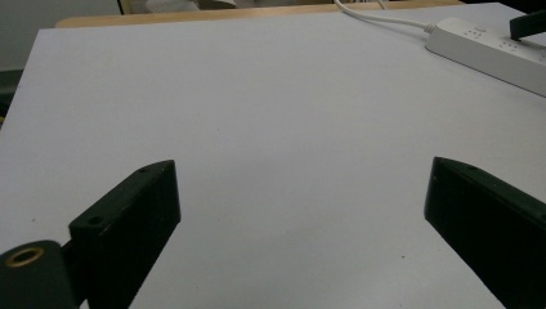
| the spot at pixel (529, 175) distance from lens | 0.226m |
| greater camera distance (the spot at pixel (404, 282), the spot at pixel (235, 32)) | the spot at pixel (235, 32) |
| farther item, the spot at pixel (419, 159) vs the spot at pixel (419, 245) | the spot at pixel (419, 159) |
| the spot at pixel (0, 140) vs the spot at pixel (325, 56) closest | the spot at pixel (0, 140) |
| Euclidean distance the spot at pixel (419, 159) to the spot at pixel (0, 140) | 0.329m |
